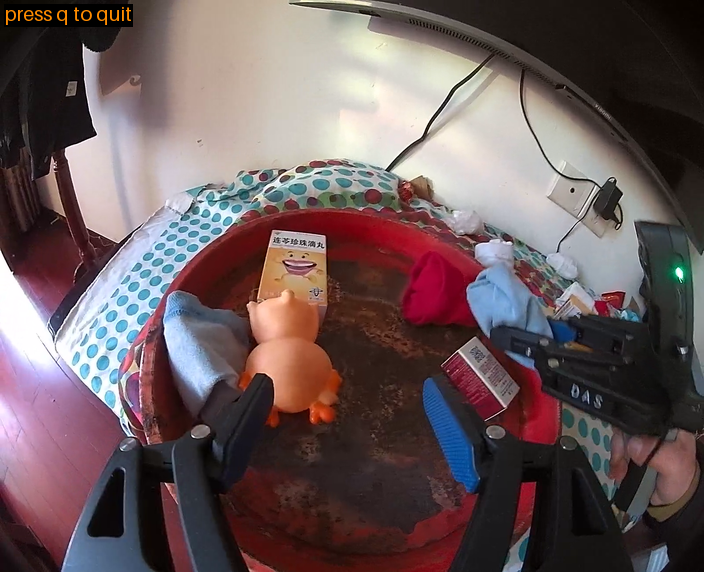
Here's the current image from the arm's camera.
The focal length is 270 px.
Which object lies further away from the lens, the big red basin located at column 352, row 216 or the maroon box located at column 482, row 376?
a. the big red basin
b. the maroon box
a. the big red basin
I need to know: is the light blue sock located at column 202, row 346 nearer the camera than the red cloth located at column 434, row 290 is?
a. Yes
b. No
a. Yes
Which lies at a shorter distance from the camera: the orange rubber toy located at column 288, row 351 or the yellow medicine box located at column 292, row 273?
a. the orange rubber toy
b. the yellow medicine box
a. the orange rubber toy
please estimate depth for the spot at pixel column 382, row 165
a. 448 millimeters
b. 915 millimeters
a. 448 millimeters
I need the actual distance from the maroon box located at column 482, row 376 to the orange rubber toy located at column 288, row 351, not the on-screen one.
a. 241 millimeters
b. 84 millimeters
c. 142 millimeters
c. 142 millimeters
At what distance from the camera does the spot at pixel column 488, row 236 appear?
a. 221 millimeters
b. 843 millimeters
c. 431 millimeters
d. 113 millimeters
c. 431 millimeters
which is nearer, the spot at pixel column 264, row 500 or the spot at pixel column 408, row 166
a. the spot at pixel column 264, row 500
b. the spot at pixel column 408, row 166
a. the spot at pixel column 264, row 500
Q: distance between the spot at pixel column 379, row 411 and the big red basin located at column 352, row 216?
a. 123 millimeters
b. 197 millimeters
b. 197 millimeters
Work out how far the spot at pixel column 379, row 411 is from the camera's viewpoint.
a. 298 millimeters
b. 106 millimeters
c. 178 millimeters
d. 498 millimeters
c. 178 millimeters
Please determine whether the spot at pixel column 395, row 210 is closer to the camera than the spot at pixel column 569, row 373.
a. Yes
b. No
b. No
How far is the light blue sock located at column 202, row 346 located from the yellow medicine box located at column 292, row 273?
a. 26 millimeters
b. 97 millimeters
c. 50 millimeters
b. 97 millimeters
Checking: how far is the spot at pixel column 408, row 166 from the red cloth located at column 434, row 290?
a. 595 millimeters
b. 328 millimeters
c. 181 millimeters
b. 328 millimeters
